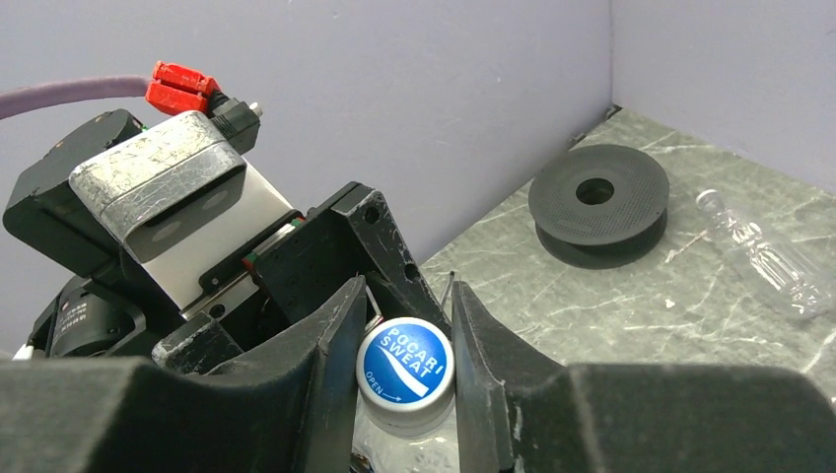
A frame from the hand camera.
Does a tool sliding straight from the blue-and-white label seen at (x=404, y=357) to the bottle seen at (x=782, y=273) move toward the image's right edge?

yes

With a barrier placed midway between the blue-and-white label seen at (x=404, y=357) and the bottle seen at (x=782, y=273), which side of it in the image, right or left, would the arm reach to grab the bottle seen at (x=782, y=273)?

right

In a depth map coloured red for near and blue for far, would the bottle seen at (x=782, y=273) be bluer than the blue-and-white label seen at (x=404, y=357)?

yes

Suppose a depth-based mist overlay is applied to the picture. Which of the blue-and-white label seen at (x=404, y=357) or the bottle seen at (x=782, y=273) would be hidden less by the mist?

the blue-and-white label

